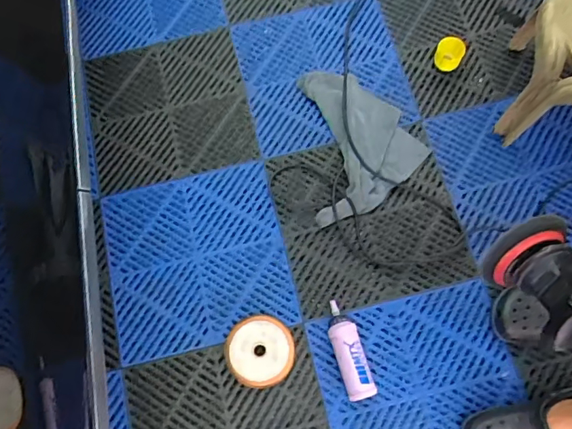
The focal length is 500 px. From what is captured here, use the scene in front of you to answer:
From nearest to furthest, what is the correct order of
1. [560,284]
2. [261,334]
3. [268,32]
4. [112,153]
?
[560,284], [261,334], [112,153], [268,32]

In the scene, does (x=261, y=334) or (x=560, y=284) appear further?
(x=261, y=334)

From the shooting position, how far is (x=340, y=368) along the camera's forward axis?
1.011 meters

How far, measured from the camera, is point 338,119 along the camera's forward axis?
4.116ft

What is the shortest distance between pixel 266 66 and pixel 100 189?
1.733 feet

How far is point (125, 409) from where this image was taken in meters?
1.045

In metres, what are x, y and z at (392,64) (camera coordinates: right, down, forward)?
(0.274, -0.388, 1.288)

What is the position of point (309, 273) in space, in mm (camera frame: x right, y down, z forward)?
(53, 133, 1126)

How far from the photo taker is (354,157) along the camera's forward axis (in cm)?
118.6

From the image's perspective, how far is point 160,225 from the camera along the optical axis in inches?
45.99

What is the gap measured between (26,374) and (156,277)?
34.1 cm

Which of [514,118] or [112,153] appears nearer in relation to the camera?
[514,118]

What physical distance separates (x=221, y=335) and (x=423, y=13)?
0.971 m

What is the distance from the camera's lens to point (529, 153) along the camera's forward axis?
3.826 feet

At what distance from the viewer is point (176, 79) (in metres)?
1.318

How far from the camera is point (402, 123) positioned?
48.46 inches

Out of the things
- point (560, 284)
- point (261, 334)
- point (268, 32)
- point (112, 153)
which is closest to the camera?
point (560, 284)

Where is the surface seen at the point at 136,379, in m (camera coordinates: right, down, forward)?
(-0.320, 0.353, 1.064)

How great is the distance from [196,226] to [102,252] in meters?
0.222

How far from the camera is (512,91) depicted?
121.4 cm

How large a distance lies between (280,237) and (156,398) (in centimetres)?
43.6

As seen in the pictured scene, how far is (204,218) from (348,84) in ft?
1.656
